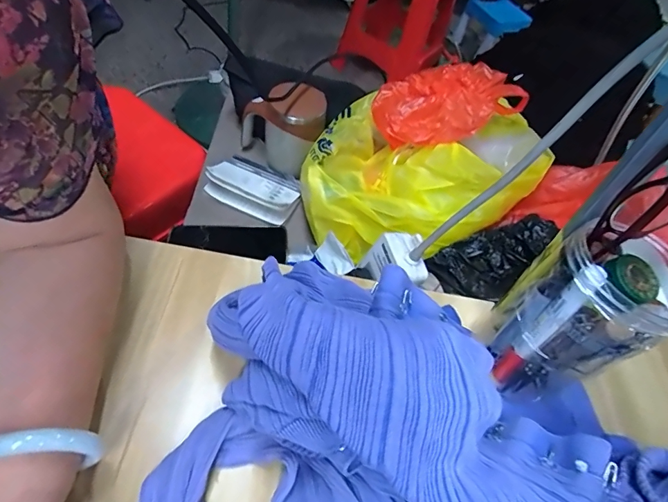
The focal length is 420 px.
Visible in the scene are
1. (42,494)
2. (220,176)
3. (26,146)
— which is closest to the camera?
(26,146)

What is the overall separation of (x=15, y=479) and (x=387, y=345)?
0.21 m

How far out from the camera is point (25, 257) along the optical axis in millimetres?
292

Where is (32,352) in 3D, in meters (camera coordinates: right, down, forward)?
(-0.189, 0.063, 0.262)

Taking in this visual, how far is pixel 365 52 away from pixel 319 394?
2.13 m

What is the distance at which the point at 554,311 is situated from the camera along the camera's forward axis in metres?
0.29

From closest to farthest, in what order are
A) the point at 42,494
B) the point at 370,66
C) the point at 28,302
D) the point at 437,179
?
1. the point at 42,494
2. the point at 28,302
3. the point at 437,179
4. the point at 370,66

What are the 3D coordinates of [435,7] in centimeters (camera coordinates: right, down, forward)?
(45.2, -108.3, 182.2)

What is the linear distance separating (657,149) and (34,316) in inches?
15.92

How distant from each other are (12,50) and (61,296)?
171 millimetres

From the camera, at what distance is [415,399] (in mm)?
220

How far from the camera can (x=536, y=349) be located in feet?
1.00

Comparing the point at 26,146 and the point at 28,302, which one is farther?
the point at 28,302

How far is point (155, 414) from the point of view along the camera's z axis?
0.31m

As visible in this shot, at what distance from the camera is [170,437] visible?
0.30m

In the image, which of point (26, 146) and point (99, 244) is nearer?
point (26, 146)

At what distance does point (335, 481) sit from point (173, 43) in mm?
2015

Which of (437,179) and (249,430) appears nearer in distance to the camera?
(249,430)

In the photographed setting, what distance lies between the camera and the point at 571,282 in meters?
0.28

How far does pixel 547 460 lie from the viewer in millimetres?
271

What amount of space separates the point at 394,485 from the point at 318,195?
38.8 cm

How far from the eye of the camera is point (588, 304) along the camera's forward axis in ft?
0.94

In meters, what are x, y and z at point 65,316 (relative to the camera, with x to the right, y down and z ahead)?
(-0.178, 0.043, 0.275)
